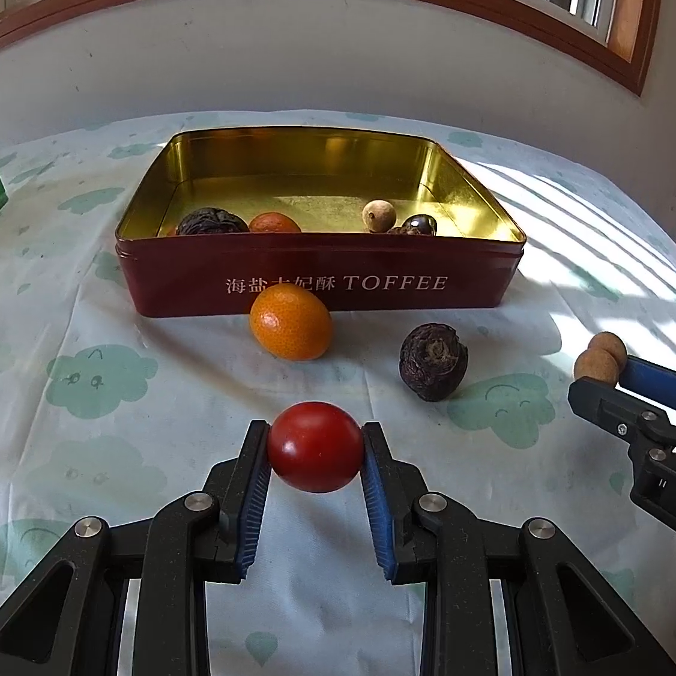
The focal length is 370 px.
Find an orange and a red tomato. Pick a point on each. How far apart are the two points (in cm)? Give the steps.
Orange: at (289, 320), depth ≈ 16.2 cm
Red tomato: at (316, 450), depth ≈ 9.8 cm
Gap in the image plane ≈ 4.0 cm
Depth gap = 16.2 - 9.8 = 6.4 cm
Total distance = √(gap in the image plane² + depth gap²) = √(4.0² + 6.4²) = 7.5 cm
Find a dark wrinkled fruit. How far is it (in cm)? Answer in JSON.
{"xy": [433, 361], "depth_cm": 16.4}
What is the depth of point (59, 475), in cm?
12.8
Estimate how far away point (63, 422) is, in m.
0.145
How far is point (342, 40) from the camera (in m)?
0.484
